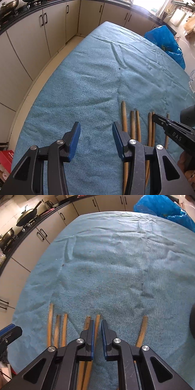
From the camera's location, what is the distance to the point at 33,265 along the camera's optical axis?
2.426 feet

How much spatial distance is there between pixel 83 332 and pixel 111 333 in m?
0.03

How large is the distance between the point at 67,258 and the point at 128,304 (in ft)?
0.55

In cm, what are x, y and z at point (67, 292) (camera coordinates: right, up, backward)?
(-5.3, 0.0, -16.1)

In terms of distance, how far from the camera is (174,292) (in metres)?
0.11

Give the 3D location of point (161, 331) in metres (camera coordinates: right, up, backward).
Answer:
(0.092, -0.053, -0.098)

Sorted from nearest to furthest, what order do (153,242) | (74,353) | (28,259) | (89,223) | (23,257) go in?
(74,353) < (153,242) < (89,223) < (23,257) < (28,259)

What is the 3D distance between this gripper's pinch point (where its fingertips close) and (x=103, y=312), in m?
0.02

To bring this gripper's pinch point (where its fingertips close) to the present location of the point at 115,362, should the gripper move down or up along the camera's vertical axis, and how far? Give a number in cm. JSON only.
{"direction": "down", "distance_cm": 5.1}

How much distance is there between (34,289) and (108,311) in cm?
18.8

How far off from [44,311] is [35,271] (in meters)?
0.14

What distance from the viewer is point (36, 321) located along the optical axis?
15.6 centimetres

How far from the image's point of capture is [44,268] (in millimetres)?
214

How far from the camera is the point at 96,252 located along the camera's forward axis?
184 millimetres

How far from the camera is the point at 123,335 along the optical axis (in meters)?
0.11

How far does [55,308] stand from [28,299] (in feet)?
0.35

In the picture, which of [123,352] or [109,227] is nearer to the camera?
[123,352]

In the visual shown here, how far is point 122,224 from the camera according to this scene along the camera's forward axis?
0.21 metres

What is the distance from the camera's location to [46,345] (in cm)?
13.1

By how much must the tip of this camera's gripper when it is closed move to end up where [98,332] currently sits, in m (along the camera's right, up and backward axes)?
(0.001, -0.011, 0.005)

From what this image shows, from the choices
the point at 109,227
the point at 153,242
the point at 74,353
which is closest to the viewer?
the point at 74,353

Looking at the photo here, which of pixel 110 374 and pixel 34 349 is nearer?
pixel 110 374

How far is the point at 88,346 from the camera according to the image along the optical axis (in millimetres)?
72

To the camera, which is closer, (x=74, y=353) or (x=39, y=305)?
(x=74, y=353)

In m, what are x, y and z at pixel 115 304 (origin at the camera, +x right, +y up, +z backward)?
(0.026, -0.018, -0.132)

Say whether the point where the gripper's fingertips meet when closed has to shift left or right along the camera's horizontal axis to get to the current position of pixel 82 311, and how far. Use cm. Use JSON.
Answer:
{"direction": "left", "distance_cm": 2.3}

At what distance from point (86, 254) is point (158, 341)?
0.21 metres
